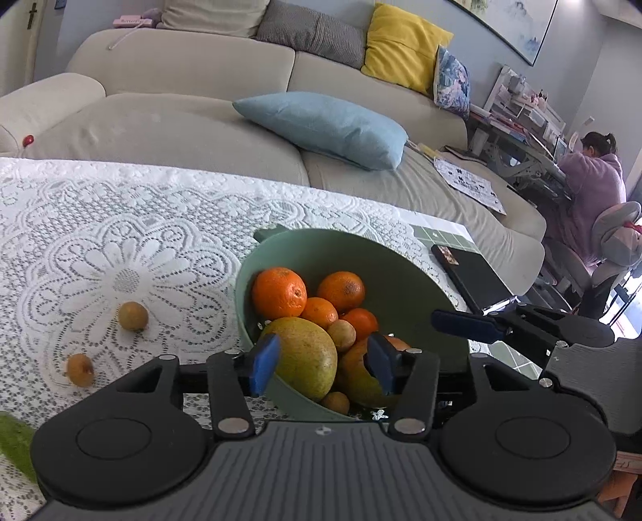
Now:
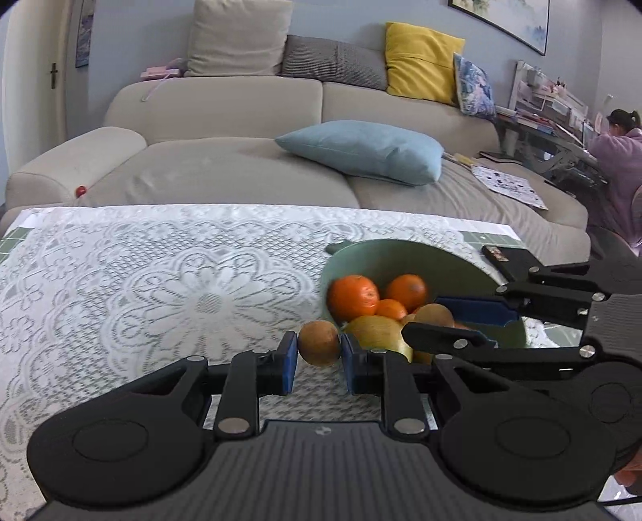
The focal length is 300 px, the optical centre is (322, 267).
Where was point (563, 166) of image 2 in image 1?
[529, 175]
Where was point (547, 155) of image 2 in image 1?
[513, 161]
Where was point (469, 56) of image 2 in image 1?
[454, 51]
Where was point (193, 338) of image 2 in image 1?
[105, 320]
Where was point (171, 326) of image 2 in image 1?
[85, 303]
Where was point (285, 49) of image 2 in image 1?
[265, 13]
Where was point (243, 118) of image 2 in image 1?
[206, 77]
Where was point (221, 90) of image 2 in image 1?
[190, 46]
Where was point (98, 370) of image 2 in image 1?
[12, 350]
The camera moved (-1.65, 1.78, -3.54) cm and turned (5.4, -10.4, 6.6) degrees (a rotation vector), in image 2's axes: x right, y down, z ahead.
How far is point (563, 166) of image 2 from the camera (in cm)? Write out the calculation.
In image 1: (529, 175)
Lens distortion: too large to triangulate
Depth ≈ 108.5 cm
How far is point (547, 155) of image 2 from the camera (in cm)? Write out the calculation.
In image 1: (513, 161)
Lens distortion: too large to triangulate
Depth ≈ 126.8 cm
